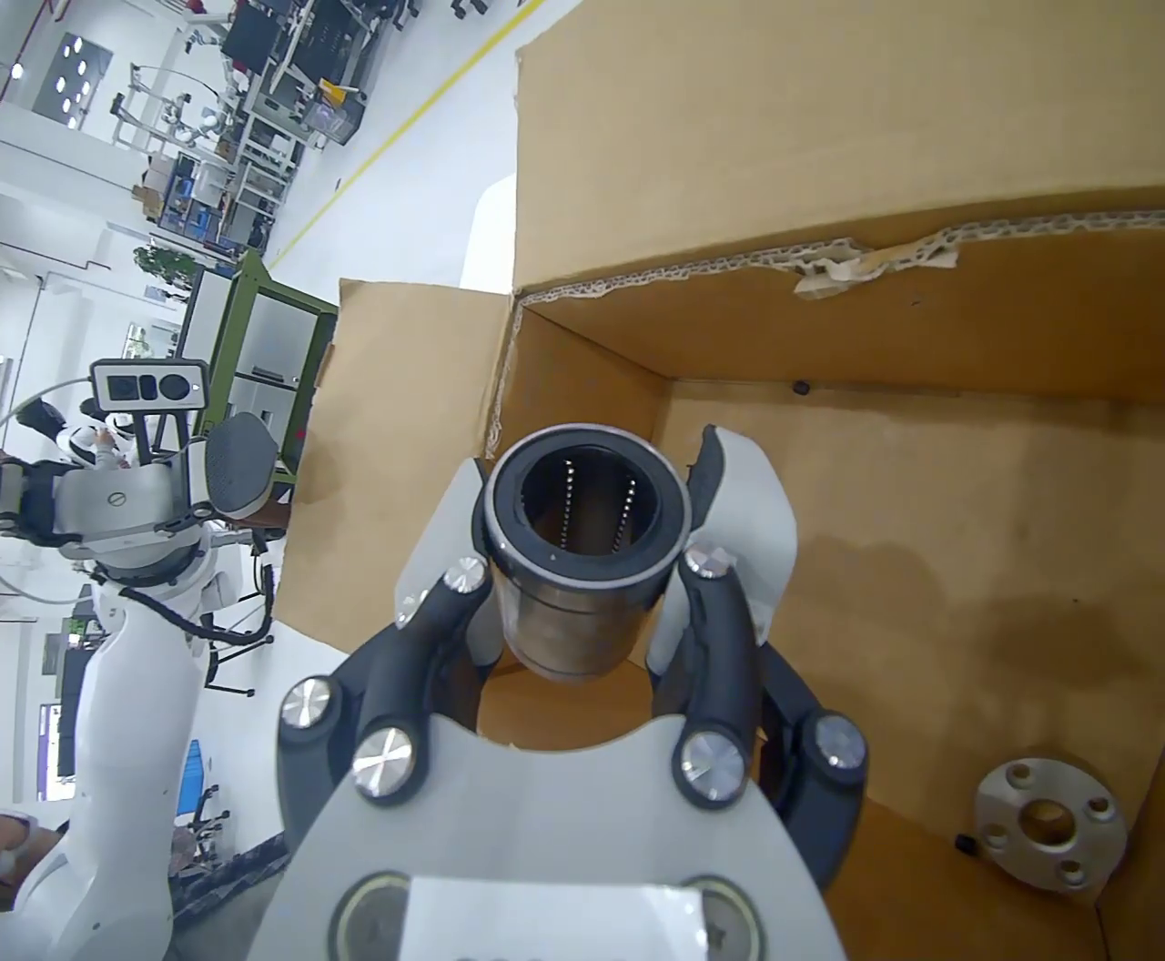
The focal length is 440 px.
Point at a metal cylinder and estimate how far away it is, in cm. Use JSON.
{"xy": [588, 515], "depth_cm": 13.1}
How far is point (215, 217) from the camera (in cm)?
468.4
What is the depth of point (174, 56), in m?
4.13
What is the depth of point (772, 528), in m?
0.09
